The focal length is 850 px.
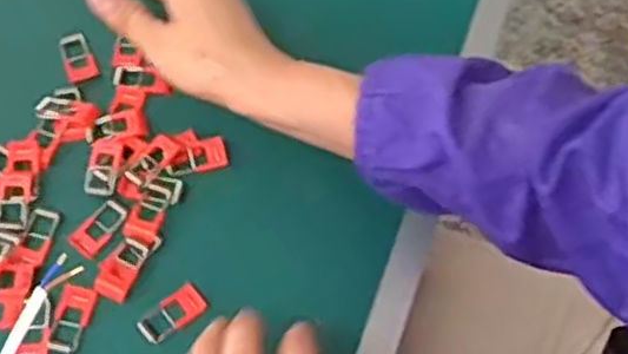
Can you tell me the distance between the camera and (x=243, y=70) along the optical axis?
48.5cm

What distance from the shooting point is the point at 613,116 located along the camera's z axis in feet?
1.25

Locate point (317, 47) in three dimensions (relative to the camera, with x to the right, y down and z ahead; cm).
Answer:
(0.4, -15.4, 101.8)

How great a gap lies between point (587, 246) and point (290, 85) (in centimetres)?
18.1

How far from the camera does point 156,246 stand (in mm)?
482

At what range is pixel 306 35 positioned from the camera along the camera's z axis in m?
1.02

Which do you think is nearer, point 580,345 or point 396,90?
point 396,90

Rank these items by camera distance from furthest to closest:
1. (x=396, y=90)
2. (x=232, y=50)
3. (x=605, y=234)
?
1. (x=232, y=50)
2. (x=396, y=90)
3. (x=605, y=234)

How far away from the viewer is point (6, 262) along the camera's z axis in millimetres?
468

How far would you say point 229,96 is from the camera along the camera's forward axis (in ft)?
1.59

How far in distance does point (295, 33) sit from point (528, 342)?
55.1cm

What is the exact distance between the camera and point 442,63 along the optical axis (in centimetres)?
44.0

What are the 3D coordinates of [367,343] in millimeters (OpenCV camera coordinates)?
(29, 91, 457)

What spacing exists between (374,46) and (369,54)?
14 millimetres

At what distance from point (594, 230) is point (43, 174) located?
30.9 centimetres

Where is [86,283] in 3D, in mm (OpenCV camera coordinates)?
(-126, 59, 463)

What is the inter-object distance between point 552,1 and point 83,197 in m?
1.32

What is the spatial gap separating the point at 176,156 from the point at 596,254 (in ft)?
0.80

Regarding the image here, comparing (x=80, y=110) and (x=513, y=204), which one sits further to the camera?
(x=80, y=110)

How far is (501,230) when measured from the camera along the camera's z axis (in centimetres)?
43.6

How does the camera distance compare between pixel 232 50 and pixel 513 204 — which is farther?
pixel 232 50

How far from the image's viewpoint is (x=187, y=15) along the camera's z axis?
0.50 meters

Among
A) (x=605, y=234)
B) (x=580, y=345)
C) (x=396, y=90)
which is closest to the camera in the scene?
(x=605, y=234)
